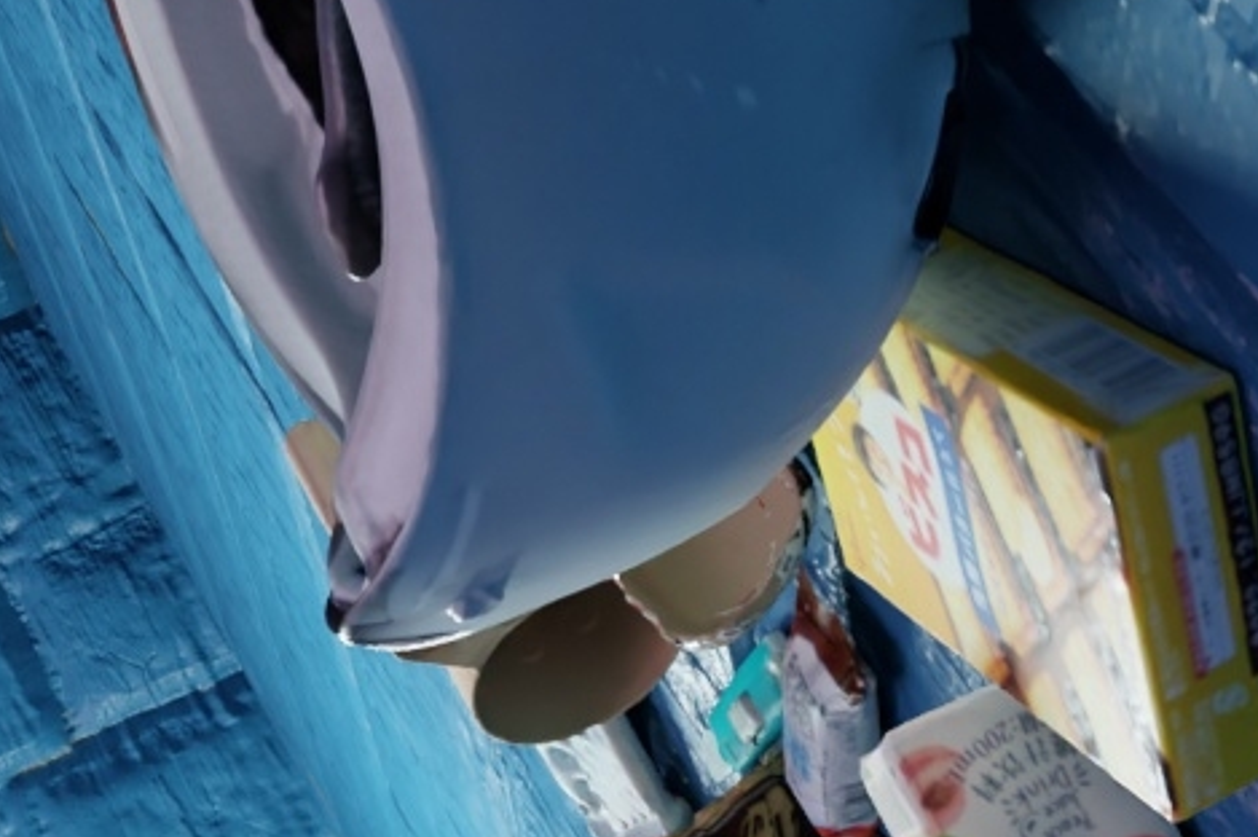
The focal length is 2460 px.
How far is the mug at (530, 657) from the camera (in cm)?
86.2
